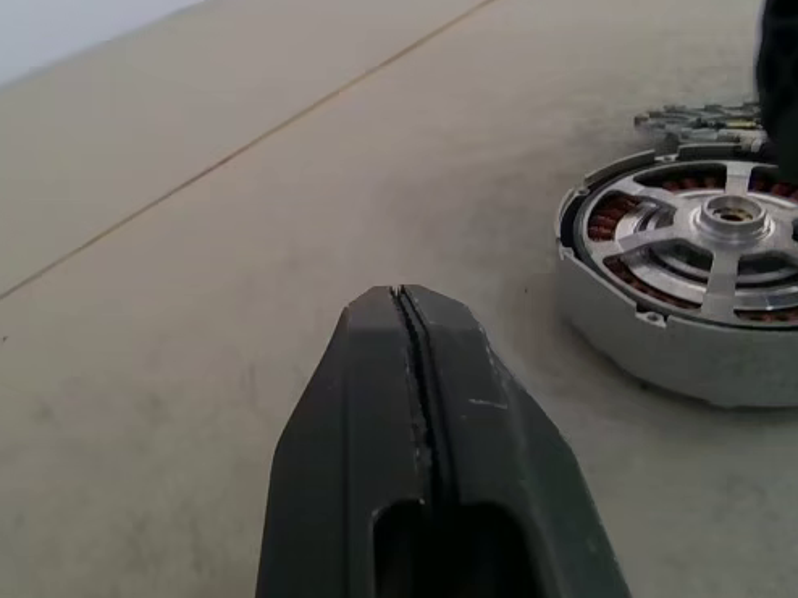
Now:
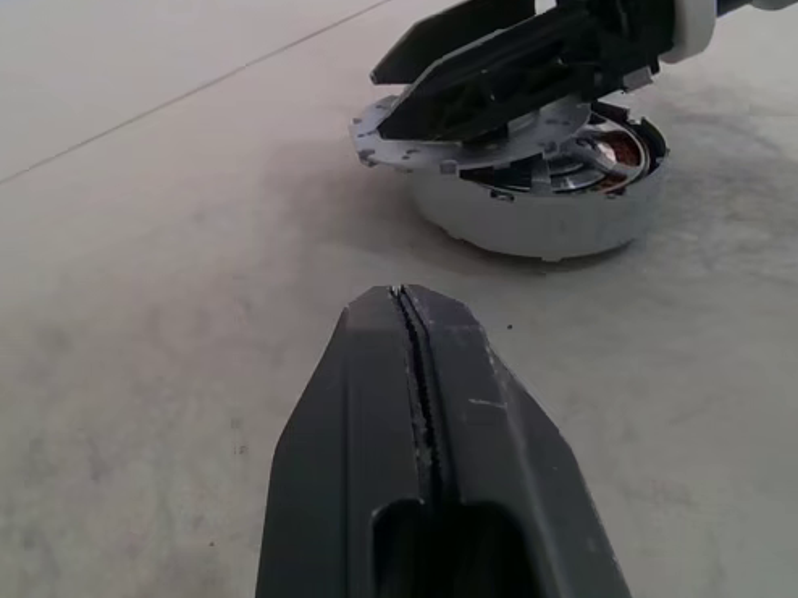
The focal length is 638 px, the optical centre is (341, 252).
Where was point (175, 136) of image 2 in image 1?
[266, 176]
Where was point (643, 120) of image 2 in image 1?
moved
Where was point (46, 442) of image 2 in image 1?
[147, 521]
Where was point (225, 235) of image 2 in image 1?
[320, 283]
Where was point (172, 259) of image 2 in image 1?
[267, 313]
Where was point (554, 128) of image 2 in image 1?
moved
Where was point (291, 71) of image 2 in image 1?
[380, 96]
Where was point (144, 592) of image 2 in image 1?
out of view
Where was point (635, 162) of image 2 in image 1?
moved
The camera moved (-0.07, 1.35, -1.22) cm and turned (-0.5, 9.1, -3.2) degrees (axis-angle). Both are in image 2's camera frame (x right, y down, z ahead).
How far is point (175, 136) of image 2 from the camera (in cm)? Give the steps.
In image 1: (266, 176)
Lens distortion: small
Corrected for the turn = (266, 176) rotated by (0.5, -9.1, 3.2) degrees = (165, 161)
Parallax in y = 161 - 136 = 25 px
Pixels from centre = 161 - 252 = -91 px
Depth = (focal length * move down - pixels from centre * move ahead) / parallax = (638 * 1.35 - (-91) * (-1.22)) / 25 = (861.3 - 111.02) / 25 = 750.28 / 25 = 30.0 cm
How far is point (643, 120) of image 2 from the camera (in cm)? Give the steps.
In image 1: it moved, so can't triangulate
Estimated depth: about 21.9 cm
